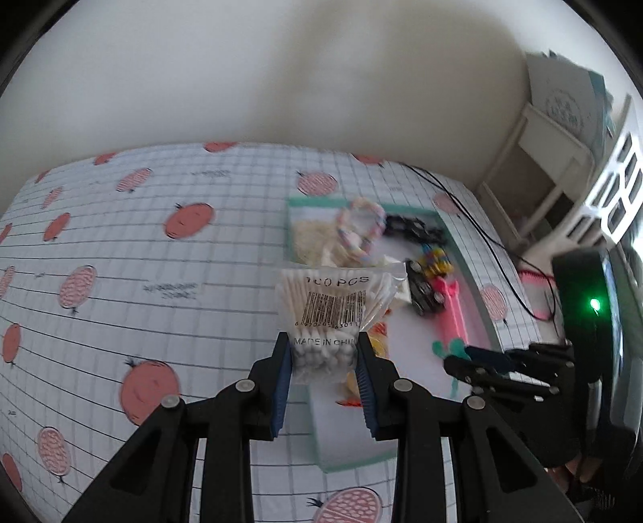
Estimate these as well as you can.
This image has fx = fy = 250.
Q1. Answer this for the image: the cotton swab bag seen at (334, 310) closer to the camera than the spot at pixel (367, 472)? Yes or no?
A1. yes

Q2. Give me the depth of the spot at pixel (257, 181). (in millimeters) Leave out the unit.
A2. 346

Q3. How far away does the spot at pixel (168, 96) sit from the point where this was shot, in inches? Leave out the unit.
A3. 13.1

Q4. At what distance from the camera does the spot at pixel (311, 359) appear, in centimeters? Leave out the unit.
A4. 11.3

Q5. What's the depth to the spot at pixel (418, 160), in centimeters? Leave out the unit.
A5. 51.2

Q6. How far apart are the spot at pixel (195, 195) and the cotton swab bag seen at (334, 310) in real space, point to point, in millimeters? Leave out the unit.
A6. 291

